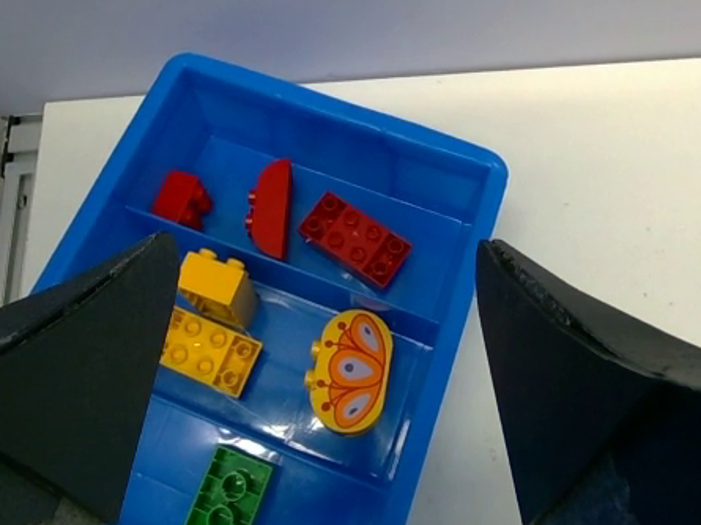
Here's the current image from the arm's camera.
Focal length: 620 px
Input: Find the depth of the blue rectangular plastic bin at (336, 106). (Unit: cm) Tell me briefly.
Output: That's 33.8 centimetres.
